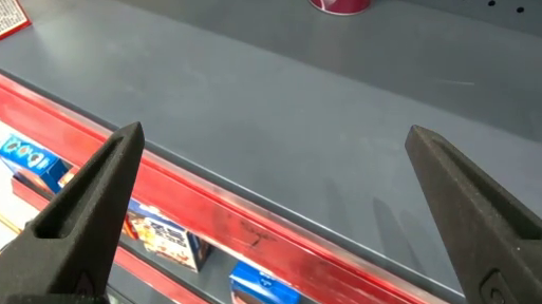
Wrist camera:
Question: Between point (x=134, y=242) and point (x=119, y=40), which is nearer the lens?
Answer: point (x=119, y=40)

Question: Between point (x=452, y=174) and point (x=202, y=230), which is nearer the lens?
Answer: point (x=452, y=174)

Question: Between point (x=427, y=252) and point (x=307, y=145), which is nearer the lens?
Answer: point (x=427, y=252)

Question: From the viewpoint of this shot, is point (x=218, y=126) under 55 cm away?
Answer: Yes.

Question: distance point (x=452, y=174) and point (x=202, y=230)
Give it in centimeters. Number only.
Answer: 18.3

